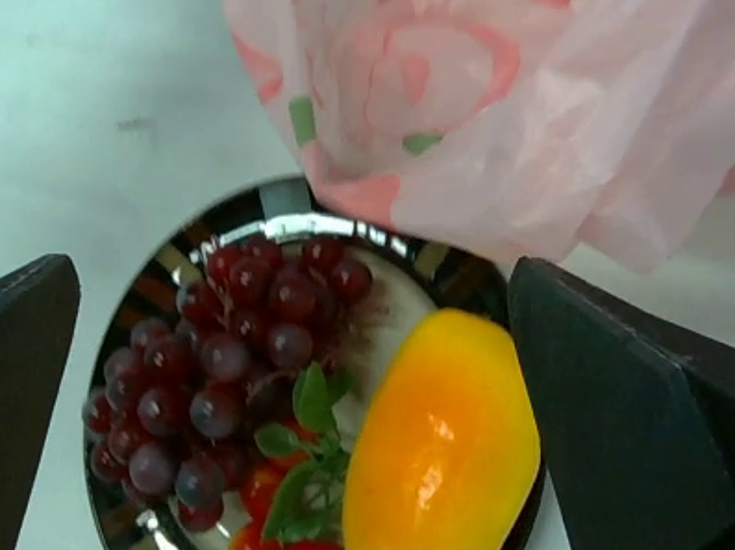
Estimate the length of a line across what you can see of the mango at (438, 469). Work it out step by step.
True size ≈ 6.2 cm
Opposite edges: (355, 444), (527, 497)
Size in pixels = √((527 − 355)² + (497 − 444)²) = 180 px
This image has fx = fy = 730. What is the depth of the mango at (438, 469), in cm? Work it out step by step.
Depth = focal length × true size / size in pixels = 730 × 6.2 / 180 = 25.1 cm
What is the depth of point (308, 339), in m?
0.292
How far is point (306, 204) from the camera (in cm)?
35.4
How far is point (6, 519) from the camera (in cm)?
11.5
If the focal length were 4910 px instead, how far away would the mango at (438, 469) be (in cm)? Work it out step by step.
Depth = focal length × true size / size in pixels = 4910 × 6.2 / 180 = 169.1 cm
